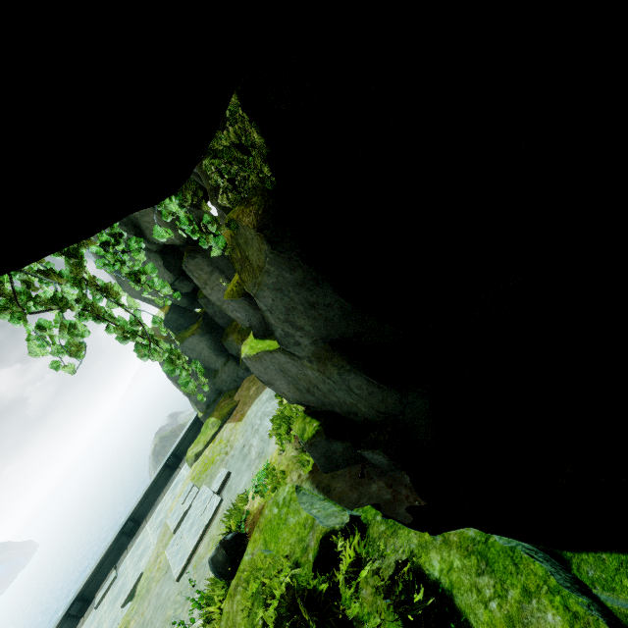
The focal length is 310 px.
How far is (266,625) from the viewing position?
4484 mm

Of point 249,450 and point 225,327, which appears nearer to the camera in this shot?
point 249,450

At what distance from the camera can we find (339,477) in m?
6.11

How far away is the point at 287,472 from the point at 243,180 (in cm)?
610

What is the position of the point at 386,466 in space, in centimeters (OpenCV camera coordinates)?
(128, 271, 559)

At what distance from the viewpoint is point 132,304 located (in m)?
3.73

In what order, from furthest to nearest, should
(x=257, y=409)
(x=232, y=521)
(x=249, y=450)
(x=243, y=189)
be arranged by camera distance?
(x=257, y=409) > (x=249, y=450) > (x=232, y=521) > (x=243, y=189)

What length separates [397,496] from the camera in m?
5.34

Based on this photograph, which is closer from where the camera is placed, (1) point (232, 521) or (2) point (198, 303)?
(1) point (232, 521)

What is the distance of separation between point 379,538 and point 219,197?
20.8 ft

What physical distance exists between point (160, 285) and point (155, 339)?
0.88m

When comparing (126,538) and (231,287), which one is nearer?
(231,287)

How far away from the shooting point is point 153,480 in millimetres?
18609

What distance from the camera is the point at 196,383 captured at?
3.95 meters

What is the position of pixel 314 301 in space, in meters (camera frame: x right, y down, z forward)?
(0.01, -0.18, 4.73)

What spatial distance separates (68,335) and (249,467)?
9.15 m

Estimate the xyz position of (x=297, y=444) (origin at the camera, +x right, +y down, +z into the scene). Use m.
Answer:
(-0.38, 3.09, 7.40)

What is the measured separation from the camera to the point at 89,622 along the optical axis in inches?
574

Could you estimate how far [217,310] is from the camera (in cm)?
1873

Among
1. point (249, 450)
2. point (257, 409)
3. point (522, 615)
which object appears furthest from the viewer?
point (257, 409)

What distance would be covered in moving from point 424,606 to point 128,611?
1285 centimetres

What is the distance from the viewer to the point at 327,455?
19.5 feet

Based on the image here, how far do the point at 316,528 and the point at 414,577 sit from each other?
1607 millimetres
